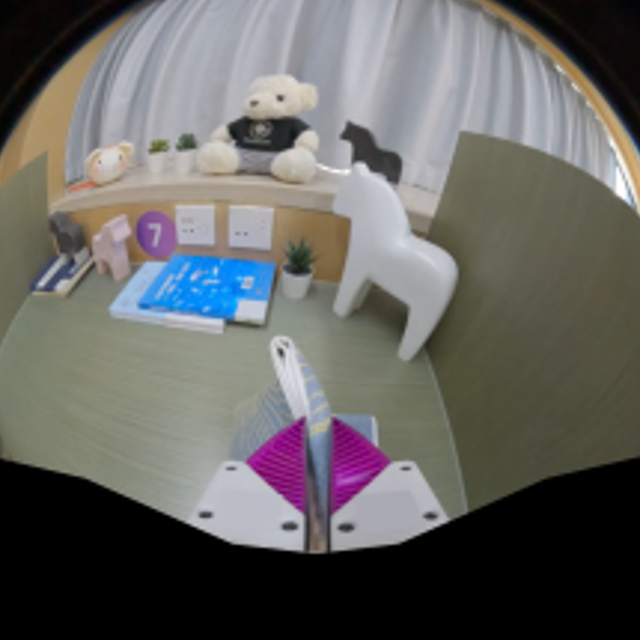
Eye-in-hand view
Pixel (296, 159) sits 0.406 m from the camera.
Taking pixel (215, 519) as the reference, pixel (480, 504) is farther away by 0.153 m.
The z-distance from the camera to pixel (192, 337) is 0.389 m.
